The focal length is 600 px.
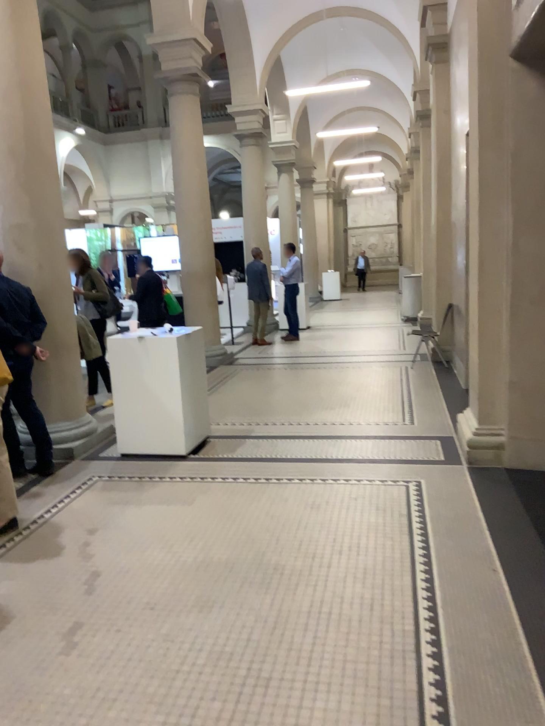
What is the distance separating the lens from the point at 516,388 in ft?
13.5

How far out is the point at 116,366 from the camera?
4891mm

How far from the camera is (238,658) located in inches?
92.8

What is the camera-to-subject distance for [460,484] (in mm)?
3932

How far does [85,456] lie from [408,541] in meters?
2.89

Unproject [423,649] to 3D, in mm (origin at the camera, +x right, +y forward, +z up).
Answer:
(580, 2346, -1121)

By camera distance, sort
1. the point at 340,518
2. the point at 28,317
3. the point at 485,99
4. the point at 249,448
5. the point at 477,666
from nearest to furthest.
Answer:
the point at 477,666 < the point at 340,518 < the point at 485,99 < the point at 28,317 < the point at 249,448

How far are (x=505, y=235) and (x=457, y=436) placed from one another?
1.62 metres

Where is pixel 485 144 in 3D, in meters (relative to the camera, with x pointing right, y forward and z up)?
(1.40, 4.00, 1.43)

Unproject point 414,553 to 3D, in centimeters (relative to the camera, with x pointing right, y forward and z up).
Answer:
(72, 310, -99)

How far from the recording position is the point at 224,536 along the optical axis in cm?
343

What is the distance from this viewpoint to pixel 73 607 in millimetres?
2795

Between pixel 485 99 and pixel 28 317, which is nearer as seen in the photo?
pixel 485 99

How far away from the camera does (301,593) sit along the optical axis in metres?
2.79

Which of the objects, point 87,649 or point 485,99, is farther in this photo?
point 485,99

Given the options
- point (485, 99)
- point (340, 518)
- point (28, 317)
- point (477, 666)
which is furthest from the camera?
point (28, 317)

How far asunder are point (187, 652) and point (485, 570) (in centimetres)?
144

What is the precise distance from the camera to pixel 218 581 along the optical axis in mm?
2936

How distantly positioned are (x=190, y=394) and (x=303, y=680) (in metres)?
3.03

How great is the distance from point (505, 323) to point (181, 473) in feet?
8.36

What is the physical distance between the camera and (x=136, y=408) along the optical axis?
4891 mm

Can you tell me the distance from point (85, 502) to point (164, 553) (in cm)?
106

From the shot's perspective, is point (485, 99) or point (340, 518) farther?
point (485, 99)
